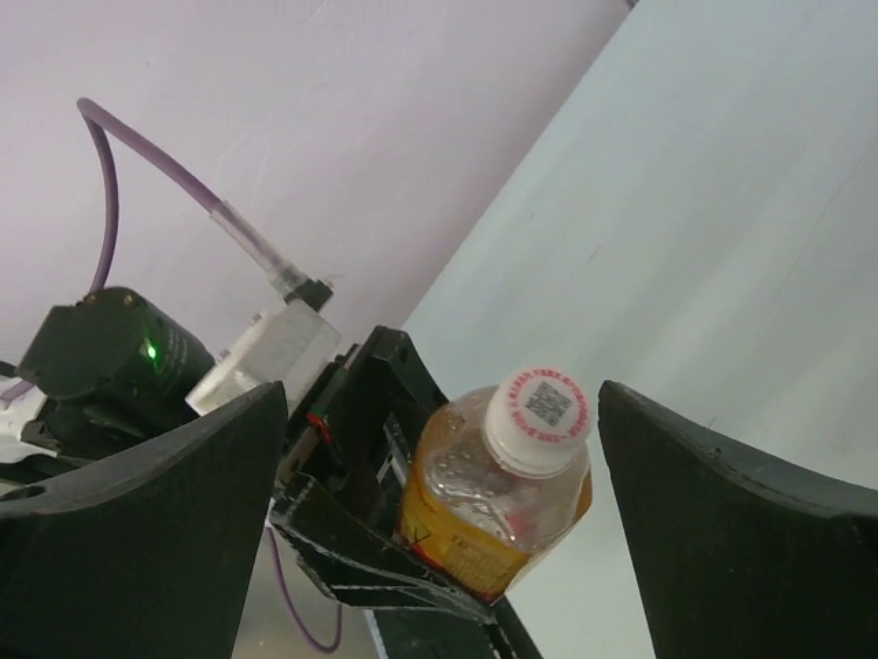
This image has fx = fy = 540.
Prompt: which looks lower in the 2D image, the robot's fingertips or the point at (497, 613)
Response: The point at (497, 613)

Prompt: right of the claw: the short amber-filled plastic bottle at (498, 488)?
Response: Yes

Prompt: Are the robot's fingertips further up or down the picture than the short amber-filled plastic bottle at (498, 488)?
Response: Up

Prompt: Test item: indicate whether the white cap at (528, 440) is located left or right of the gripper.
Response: Right

